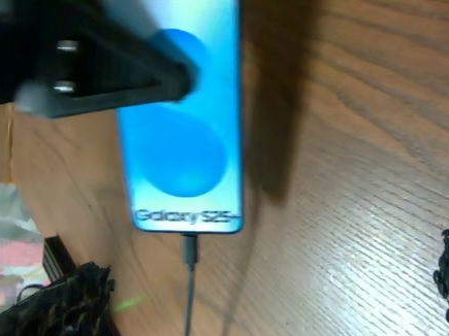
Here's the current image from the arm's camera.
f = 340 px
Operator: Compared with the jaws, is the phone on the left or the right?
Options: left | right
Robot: left
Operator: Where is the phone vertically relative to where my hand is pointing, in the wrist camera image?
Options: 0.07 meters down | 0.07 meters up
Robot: 0.07 meters up
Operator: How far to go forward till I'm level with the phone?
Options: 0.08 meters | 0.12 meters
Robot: 0.12 meters
